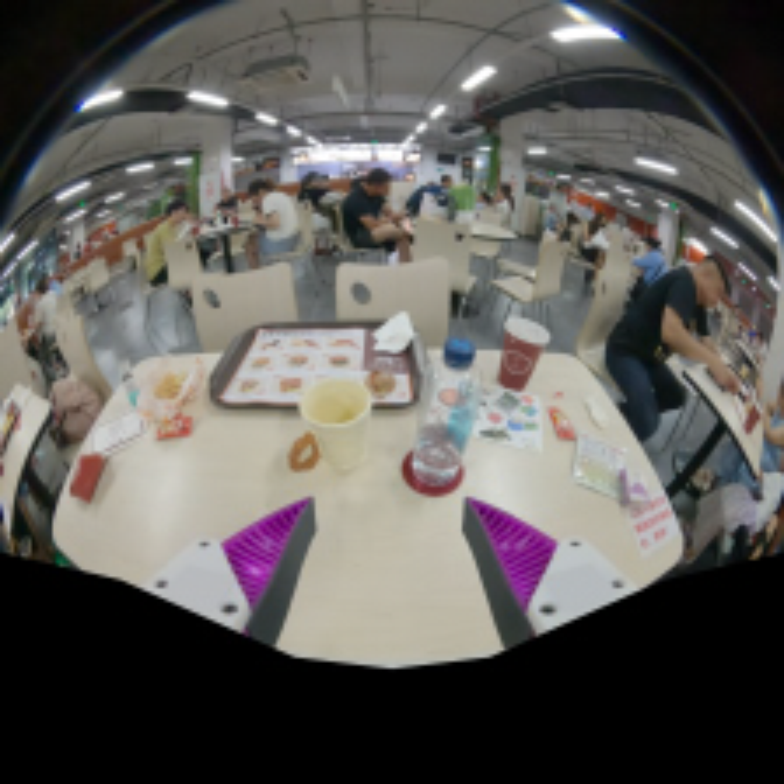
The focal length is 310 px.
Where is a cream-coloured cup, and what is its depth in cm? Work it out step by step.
Position in the image: (337, 411)
Edges: (336, 379), (336, 467)
Size in the image = 467 - 379 = 88 px
Physical size ≈ 11.9 cm
Depth = focal length × physical size / size in the image = 310 × 11.9 / 88 = 41.9 cm
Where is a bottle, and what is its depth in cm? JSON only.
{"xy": [453, 386], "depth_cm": 30.2}
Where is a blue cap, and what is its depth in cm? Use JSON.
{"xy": [460, 355], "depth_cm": 29.2}
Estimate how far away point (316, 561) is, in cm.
31.5
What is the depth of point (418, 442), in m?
0.368
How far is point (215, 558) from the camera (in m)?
0.079
